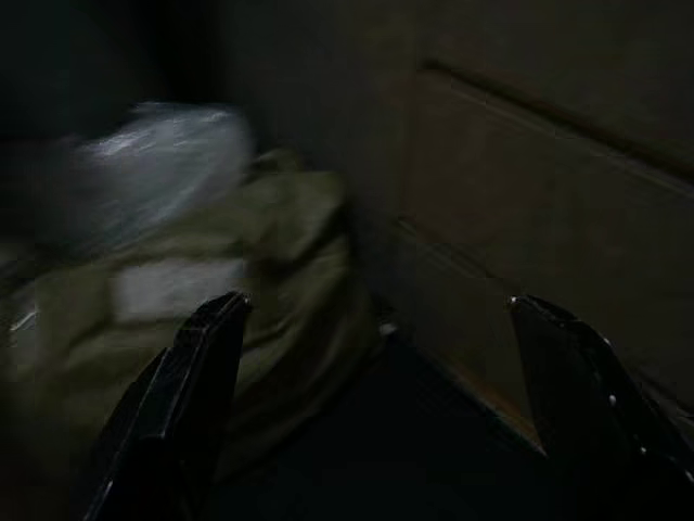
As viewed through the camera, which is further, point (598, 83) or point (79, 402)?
point (79, 402)

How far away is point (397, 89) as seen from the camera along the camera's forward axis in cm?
55.4

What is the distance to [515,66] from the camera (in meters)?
0.433

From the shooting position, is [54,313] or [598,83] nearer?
[598,83]

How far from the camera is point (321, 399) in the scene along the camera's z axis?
761 mm

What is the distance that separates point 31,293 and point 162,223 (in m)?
0.170

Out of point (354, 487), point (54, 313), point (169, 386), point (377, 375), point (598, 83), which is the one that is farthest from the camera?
point (377, 375)

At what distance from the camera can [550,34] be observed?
395 mm

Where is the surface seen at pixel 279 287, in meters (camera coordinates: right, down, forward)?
(-0.101, 0.043, 0.618)

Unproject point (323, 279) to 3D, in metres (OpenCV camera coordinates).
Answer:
(-0.041, 0.035, 0.660)

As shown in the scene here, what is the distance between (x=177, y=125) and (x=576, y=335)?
26.99 inches

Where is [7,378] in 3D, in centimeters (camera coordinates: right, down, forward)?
(-38.3, 13.6, 48.6)

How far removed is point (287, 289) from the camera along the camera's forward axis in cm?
62.5

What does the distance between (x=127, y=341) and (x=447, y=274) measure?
1.477 feet

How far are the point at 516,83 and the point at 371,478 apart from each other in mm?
633

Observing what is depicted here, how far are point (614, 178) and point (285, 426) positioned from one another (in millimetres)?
591

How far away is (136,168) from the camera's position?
62.2 cm

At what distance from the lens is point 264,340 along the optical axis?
0.580 meters

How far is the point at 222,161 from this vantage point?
660mm

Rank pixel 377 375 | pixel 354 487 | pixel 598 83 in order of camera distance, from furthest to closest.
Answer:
pixel 377 375, pixel 354 487, pixel 598 83

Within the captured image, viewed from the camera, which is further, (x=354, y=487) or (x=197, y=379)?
(x=354, y=487)

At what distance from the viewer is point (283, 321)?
59.5 cm

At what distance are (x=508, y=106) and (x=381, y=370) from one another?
56.3 cm
